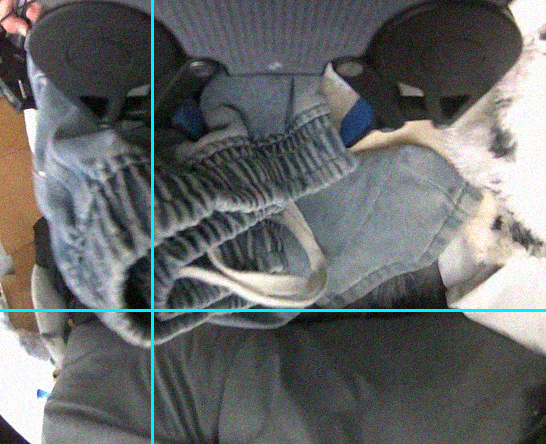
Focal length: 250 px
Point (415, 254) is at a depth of seven inches.
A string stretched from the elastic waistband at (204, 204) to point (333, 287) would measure eight inches.
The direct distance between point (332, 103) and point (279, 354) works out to nine inches.
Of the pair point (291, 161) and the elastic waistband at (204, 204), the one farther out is point (291, 161).
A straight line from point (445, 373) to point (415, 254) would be four inches long.
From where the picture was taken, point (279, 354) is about eight inches away.
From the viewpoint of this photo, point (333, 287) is nine inches away.
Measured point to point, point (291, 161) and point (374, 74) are three inches apart.
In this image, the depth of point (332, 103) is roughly six inches.
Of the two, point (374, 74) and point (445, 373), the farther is point (445, 373).
